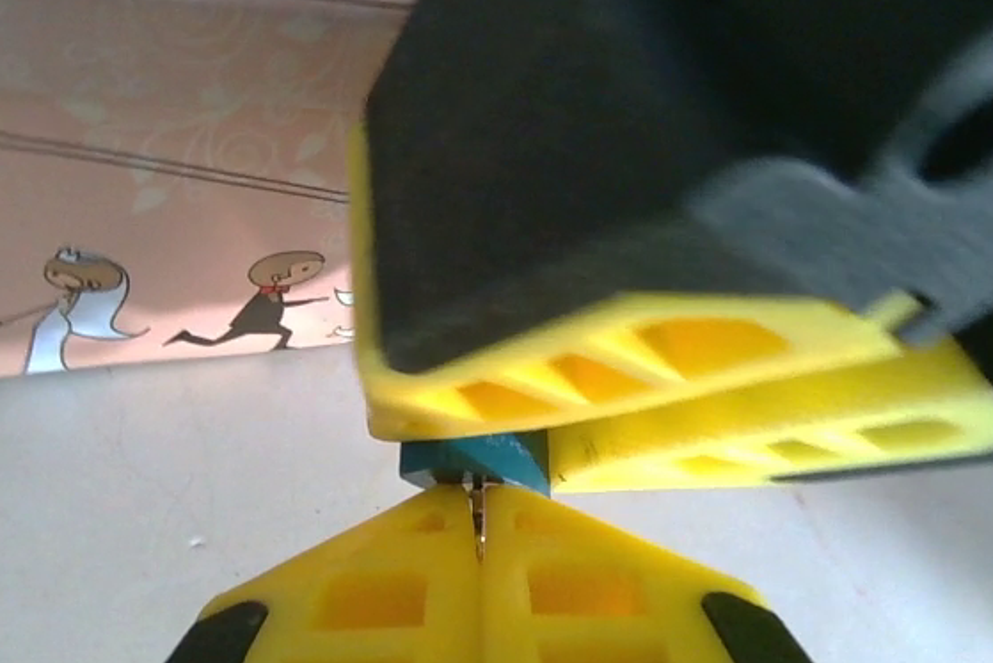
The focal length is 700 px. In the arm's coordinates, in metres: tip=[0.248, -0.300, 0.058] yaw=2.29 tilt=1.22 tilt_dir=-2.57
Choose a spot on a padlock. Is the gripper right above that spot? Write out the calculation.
Padlock: at (469, 461)
Where the gripper would land: (485, 523)
Gap right in the picture ~ -0.008 m
Gap up in the picture ~ 0.002 m
Picture right, in the arm's axes = (cos(yaw), sin(yaw)) = (cos(2.29), sin(2.29)) = (-0.659, 0.752)
Picture up, in the arm's axes = (-sin(yaw), cos(yaw)) = (-0.752, -0.659)
Move = gap right * picture right + gap up * picture up = -0.008 * (-0.659, 0.752) + 0.002 * (-0.752, -0.659) = (0.004, -0.007) m
New position = tip + move = (0.248, -0.300) + (0.004, -0.007) = (0.252, -0.307) m
Distance to move = sqrt(0.004**2 + (-0.007)**2) = 0.008 m
Lined up (within 0.02 m)? 0.008 < 0.02, so yes
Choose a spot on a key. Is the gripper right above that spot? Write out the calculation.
Key: at (476, 502)
Where the gripper would land: (485, 523)
Gap right in the picture ~ -0.006 m
Gap up in the picture ~ -0.002 m
Picture right, in the arm's axes = (cos(yaw), sin(yaw)) = (cos(2.29), sin(2.29)) = (-0.659, 0.752)
Picture up, in the arm's axes = (-sin(yaw), cos(yaw)) = (-0.752, -0.659)
Move = gap right * picture right + gap up * picture up = -0.006 * (-0.659, 0.752) + (-0.002) * (-0.752, -0.659) = (0.005, -0.003) m
New position = tip + move = (0.248, -0.300) + (0.005, -0.003) = (0.253, -0.303) m
Distance to move = sqrt(0.005**2 + (-0.003)**2) = 0.006 m
Lined up (within 0.02 m)? 0.006 < 0.02, so yes
